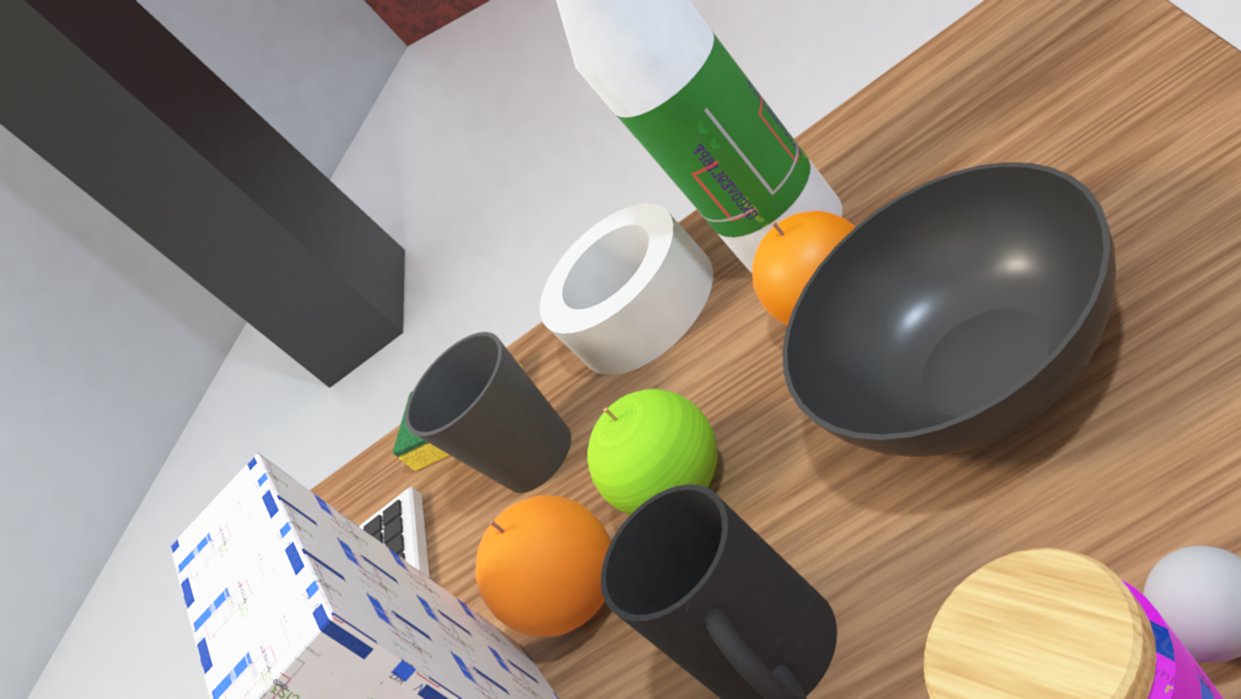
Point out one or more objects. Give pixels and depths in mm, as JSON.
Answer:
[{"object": "cup", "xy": [496, 421], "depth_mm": 765}]

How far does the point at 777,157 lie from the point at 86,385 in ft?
8.95

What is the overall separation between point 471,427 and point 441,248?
220.2 cm

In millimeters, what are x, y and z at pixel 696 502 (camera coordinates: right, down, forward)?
(36, 72, 571)

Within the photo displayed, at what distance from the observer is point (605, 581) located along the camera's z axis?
55.9 centimetres

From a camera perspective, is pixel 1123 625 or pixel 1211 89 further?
pixel 1211 89

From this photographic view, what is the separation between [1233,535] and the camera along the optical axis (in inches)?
19.19

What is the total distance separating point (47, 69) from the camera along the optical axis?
90.49 inches

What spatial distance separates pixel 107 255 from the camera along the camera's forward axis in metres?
3.17

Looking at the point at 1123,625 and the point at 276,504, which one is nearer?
the point at 1123,625

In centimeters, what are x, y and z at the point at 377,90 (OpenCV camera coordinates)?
(-80.5, -85.8, 400.9)

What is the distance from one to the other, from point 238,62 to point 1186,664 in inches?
142.46

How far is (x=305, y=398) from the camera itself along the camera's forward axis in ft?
9.40

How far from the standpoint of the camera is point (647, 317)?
79.9 cm

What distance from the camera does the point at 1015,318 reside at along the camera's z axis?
2.065ft

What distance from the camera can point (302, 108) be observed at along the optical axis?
12.321 ft

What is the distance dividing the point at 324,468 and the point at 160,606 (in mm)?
496

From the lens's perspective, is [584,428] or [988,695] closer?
[988,695]
